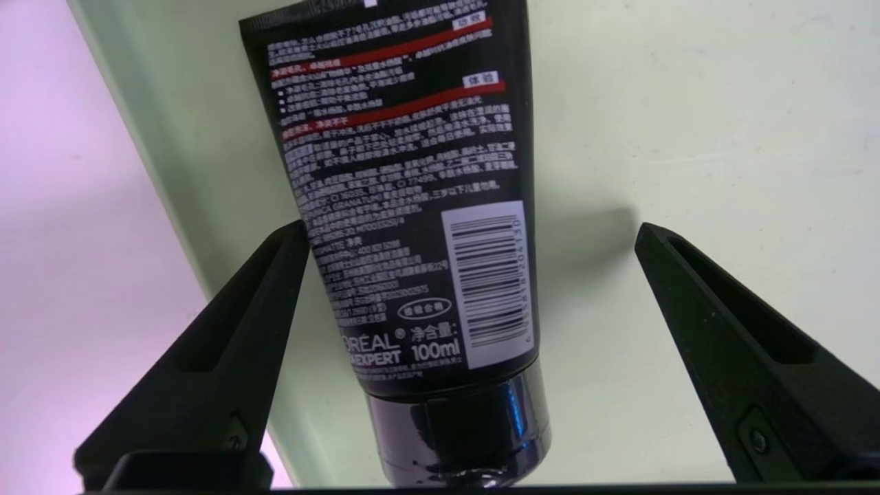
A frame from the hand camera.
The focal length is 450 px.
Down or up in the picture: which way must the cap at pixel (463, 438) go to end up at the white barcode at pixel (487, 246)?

Up

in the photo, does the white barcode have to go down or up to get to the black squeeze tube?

Up

